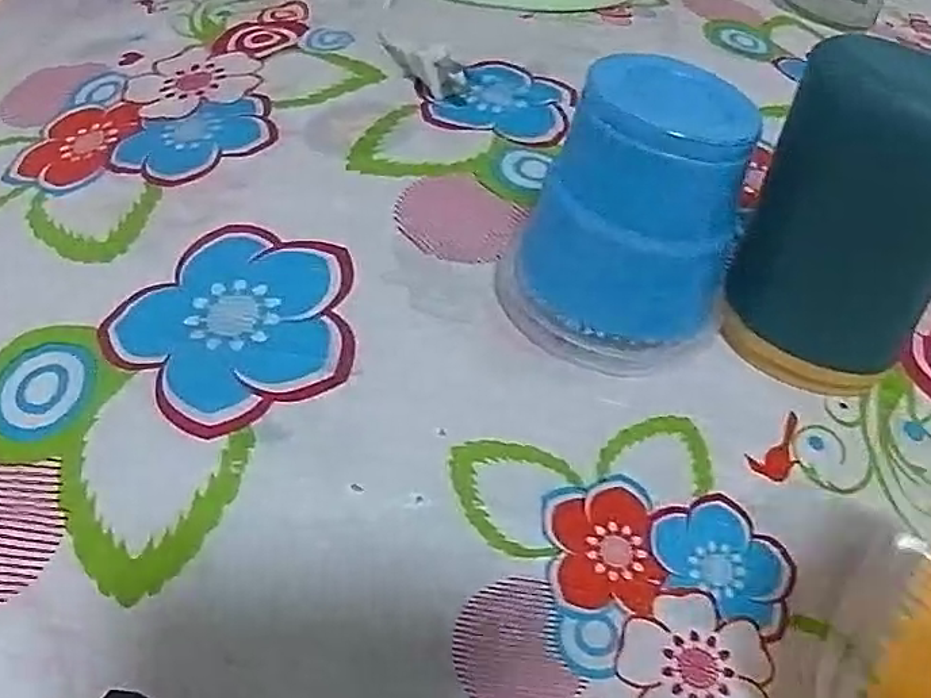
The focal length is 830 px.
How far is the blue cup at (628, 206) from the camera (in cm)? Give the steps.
Physical size ≈ 5.9 cm
Opposite edges: (545, 182), (733, 238)
Size in pixels = √((733 − 545)² + (238 − 182)²) = 196 px
Depth = focal length × physical size / size in pixels = 830 × 5.9 / 196 = 25.0 cm
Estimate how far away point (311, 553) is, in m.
0.21
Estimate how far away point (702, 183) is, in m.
0.22
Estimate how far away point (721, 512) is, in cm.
23.5
